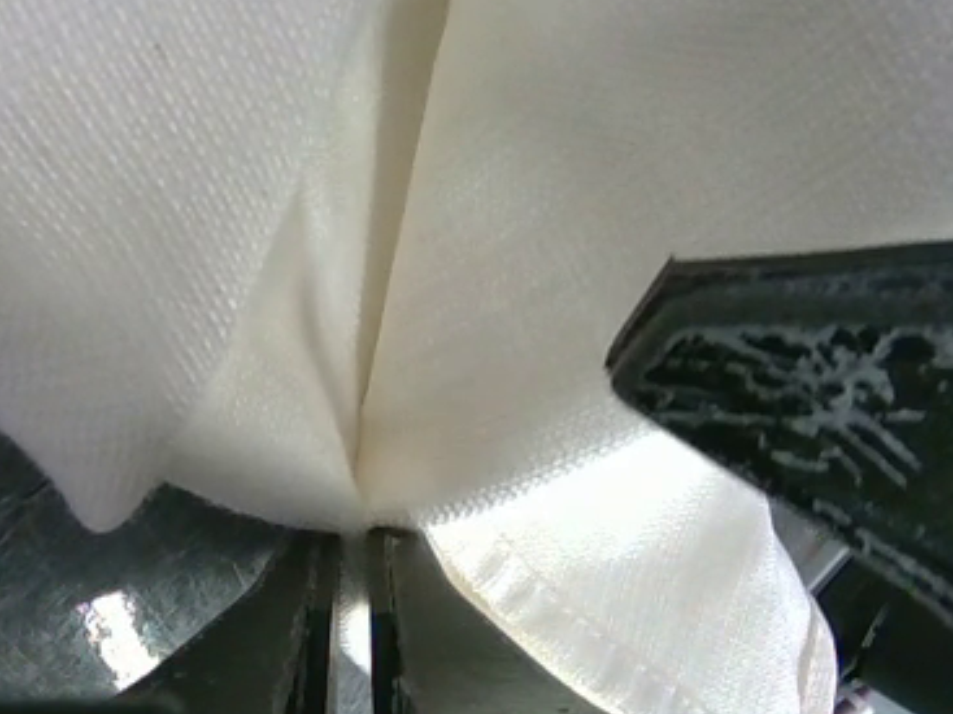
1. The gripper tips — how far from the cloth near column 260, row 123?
76 mm
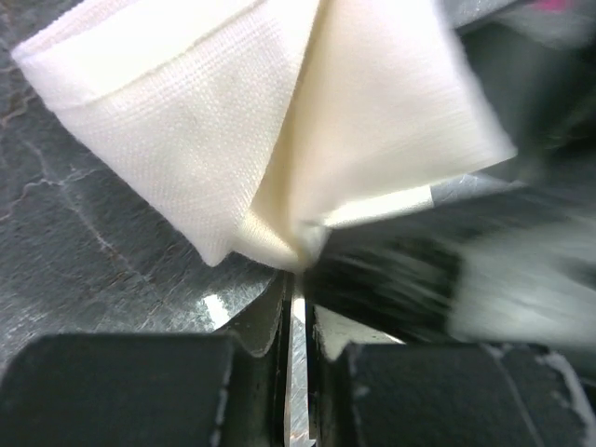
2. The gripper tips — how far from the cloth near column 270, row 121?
72 mm
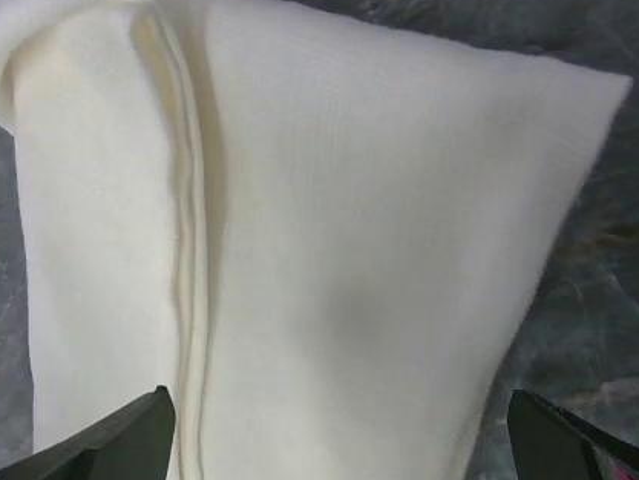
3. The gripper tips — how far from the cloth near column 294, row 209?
55 mm
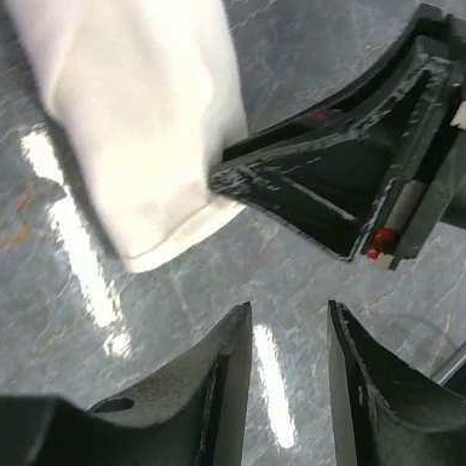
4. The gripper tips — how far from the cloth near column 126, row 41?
132 mm
